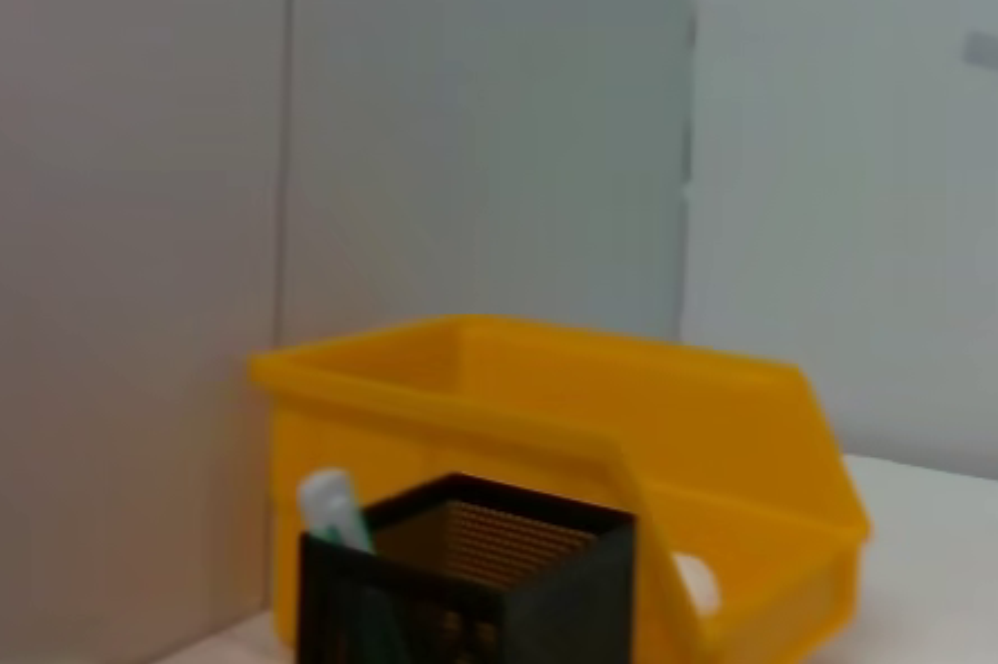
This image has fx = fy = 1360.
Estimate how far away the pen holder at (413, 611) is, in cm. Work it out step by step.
True span ≈ 9.5 cm
Opposite edges: (301, 574), (633, 574)
Span in the image = 633 − 301 = 332 px
Distance from the camera = focal length × true span / span in the image = 1360 × 9.5 / 332 = 38.9 cm
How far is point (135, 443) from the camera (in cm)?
52.9
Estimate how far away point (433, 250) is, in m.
0.687
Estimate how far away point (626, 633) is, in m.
0.406
